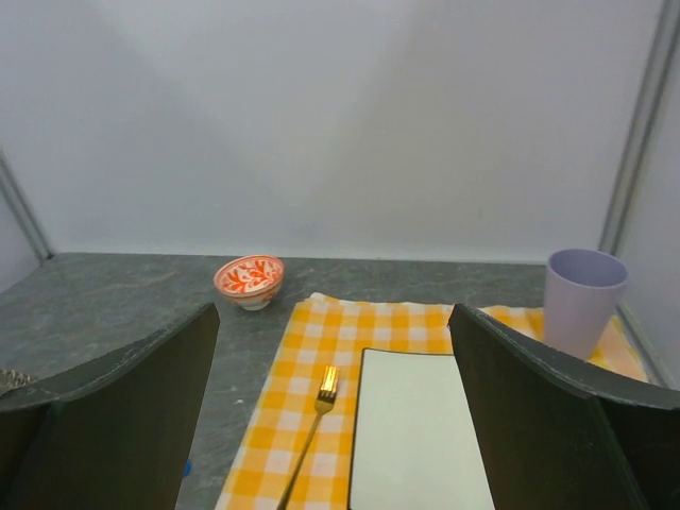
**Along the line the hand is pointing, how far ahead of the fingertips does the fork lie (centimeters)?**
11.9

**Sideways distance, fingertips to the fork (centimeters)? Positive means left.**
+1.1

